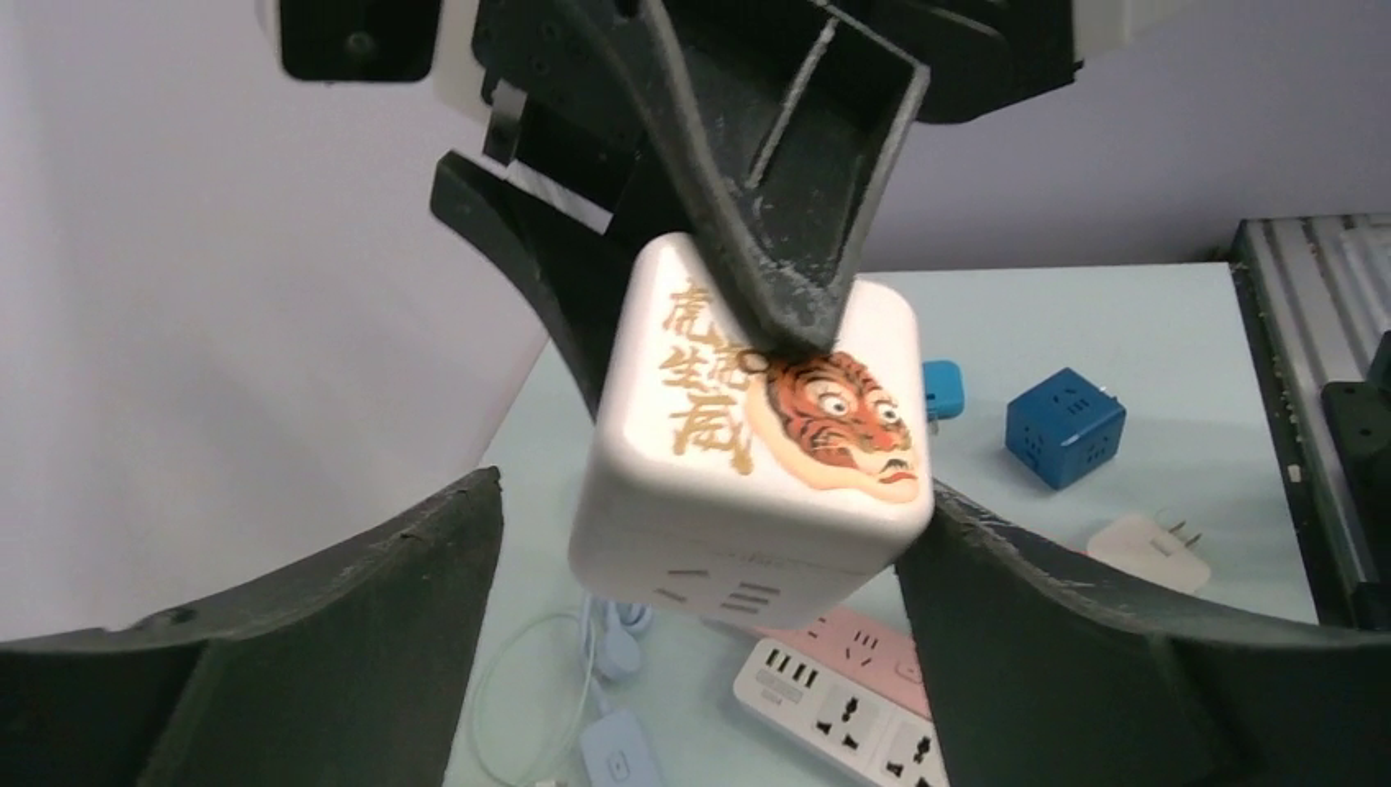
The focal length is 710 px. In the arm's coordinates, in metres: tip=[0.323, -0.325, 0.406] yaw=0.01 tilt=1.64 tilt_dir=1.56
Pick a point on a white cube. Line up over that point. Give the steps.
White cube: at (755, 499)
Spot straight below the gripper: (692, 484)
Offset right in the image ≈ 0.020 m
Offset up in the image ≈ -0.026 m
Image right, in the arm's axes = (cos(yaw), sin(yaw)) = (cos(0.01), sin(0.01)) = (1.000, 0.010)
Image up, in the arm's axes = (-sin(yaw), cos(yaw)) = (-0.010, 1.000)
Move = offset right × image right + offset up × image up = 0.020 × (1.000, 0.010) + (-0.026) × (-0.010, 1.000) = (0.020, -0.026) m
Goal = tip + move = (0.323, -0.325) + (0.020, -0.026) = (0.343, -0.351) m
Length of the move = √(0.020² + (-0.026)²) = 0.033 m
Lined up before moving (within 0.02 m)? 0.033 ≥ 0.02, so no
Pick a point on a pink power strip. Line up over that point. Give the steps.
Pink power strip: at (847, 640)
Spot straight below the gripper: (692, 484)
Offset right in the image ≈ -0.006 m (as if seen from straight overhead; perspective puts the point's pixel right of the landing spot)
Offset up in the image ≈ 0.131 m (as if seen from straight overhead; perspective puts the point's pixel below the landing spot)
Image right, in the arm's axes = (cos(yaw), sin(yaw)) = (cos(0.01), sin(0.01)) = (1.000, 0.010)
Image up, in the arm's axes = (-sin(yaw), cos(yaw)) = (-0.010, 1.000)
Move = offset right × image right + offset up × image up = -0.006 × (1.000, 0.010) + 0.131 × (-0.010, 1.000) = (-0.007, 0.131) m
Goal = tip + move = (0.323, -0.325) + (-0.007, 0.131) = (0.316, -0.194) m
Length of the move = √((-0.007)² + 0.131²) = 0.131 m
Lined up before moving (within 0.02 m)? 0.131 ≥ 0.02, so no
